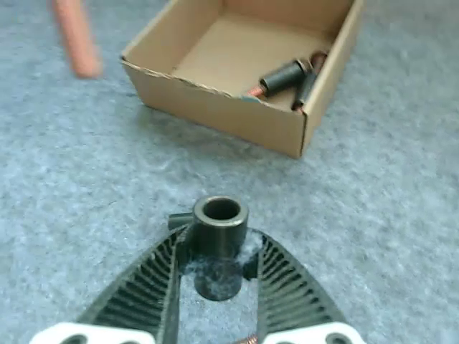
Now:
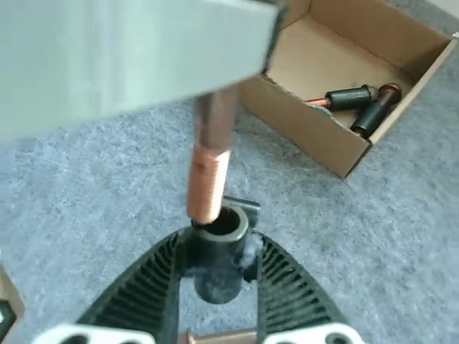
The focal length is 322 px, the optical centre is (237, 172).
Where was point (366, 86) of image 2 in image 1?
[295, 60]
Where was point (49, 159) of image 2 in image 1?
[3, 233]
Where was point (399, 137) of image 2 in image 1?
[345, 99]
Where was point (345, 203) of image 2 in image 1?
[307, 182]
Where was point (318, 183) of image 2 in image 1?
[275, 171]
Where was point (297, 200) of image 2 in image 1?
[259, 194]
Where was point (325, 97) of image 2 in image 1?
[258, 84]
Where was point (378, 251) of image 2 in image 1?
[351, 220]
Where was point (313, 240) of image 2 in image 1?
[283, 229]
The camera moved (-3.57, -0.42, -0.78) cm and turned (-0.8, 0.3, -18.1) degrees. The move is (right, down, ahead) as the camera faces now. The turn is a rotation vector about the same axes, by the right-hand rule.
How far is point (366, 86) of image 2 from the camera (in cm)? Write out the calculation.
Same point in image 1: (295, 60)
Lens distortion: small
Corrected for the turn = (295, 60) rotated by (0.8, -0.3, 18.1) degrees = (326, 79)
Shift in x = 326 - 366 = -40 px
Pixels from centre = 326 - 237 = 89 px
Depth = (focal length × move right - pixels from centre × move ahead) / shift = (322 × (-3.57) - 89 × (-0.78)) / (-40) = (-1149.54 - (-69.42)) / (-40) = -1080.12 / (-40) = 27.0 cm
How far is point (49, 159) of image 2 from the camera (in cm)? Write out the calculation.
Same point in image 1: (3, 233)
Lens distortion: small
Corrected for the turn = (3, 233) rotated by (0.8, -0.3, 18.1) degrees = (-6, 153)
Shift in x = -6 - 49 = -55 px
Pixels from centre = -6 - 237 = -243 px
Depth = (focal length × move right - pixels from centre × move ahead) / shift = (322 × (-3.57) - (-243) × (-0.78)) / (-55) = (-1149.54 - 189.54) / (-55) = -1339.08 / (-55) = 24.3 cm
